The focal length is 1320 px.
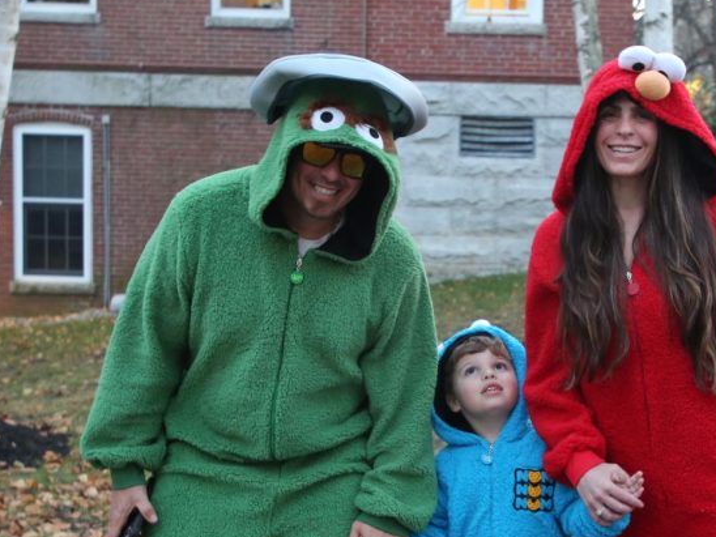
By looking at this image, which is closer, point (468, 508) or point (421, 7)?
point (468, 508)

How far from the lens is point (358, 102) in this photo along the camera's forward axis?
3613 millimetres

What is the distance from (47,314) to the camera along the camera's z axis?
58.1 feet

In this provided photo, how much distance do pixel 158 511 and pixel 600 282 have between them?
4.34 ft

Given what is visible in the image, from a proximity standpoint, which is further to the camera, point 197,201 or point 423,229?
point 423,229

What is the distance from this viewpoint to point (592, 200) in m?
3.52

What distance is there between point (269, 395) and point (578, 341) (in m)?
0.82

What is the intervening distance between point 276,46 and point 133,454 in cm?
1459

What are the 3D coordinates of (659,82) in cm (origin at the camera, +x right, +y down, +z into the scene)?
(78, -48, 340)

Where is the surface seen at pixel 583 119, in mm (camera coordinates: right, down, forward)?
(602, -399, 3515)

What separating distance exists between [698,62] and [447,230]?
16414 mm

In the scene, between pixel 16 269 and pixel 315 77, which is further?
pixel 16 269

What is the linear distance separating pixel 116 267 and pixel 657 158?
589 inches

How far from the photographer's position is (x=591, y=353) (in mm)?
3369

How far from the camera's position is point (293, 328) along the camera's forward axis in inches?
138

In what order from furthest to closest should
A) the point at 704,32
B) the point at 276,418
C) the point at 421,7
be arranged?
the point at 704,32, the point at 421,7, the point at 276,418

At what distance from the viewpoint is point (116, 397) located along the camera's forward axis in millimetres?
3509

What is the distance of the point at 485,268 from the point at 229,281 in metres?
14.3

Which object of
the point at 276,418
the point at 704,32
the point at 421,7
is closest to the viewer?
the point at 276,418

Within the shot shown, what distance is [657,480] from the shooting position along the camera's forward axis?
11.0 feet

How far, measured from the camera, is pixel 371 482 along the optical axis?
351 cm

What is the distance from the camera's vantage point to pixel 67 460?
28.7ft

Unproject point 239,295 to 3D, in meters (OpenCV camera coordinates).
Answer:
(-0.31, 0.07, 3.50)
